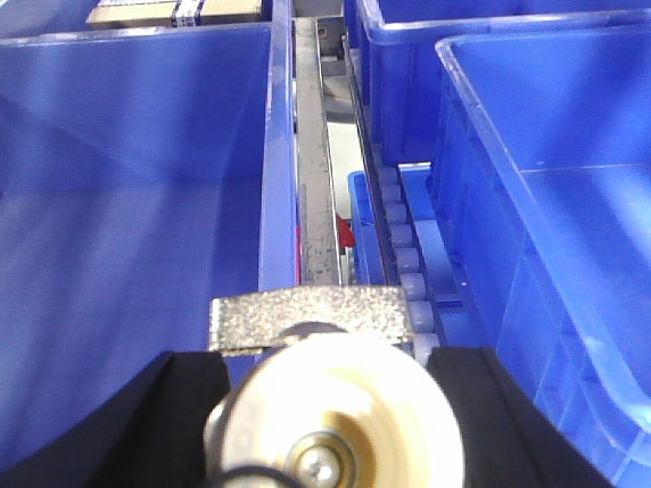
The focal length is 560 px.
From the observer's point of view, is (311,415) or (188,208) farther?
(188,208)

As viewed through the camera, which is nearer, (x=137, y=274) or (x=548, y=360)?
(x=548, y=360)

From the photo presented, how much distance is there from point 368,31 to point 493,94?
142mm

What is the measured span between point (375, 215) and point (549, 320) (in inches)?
11.59

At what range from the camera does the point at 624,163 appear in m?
0.646

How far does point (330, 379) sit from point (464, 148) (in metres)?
0.394

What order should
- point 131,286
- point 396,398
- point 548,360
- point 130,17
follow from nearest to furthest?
point 396,398, point 548,360, point 131,286, point 130,17

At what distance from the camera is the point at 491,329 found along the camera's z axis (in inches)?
17.72

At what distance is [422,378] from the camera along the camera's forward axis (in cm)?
9.2

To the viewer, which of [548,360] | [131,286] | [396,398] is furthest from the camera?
[131,286]

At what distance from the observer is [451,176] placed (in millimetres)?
520

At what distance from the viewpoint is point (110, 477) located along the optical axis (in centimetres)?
7.7

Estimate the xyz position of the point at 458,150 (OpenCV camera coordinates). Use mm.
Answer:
(113, -80, 481)

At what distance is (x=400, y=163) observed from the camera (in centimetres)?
64.7

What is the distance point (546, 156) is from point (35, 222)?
559 millimetres

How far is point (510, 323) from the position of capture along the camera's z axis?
0.394 metres

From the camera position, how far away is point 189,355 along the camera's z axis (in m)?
0.109

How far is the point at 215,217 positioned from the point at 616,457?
1.407ft

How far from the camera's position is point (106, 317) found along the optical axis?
49.7cm

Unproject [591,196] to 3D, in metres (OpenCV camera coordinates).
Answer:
(0.285, -0.052, 0.611)

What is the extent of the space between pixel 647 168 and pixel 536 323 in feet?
1.356

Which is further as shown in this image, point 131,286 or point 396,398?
point 131,286

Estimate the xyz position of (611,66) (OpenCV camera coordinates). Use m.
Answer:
(0.285, -0.177, 0.564)
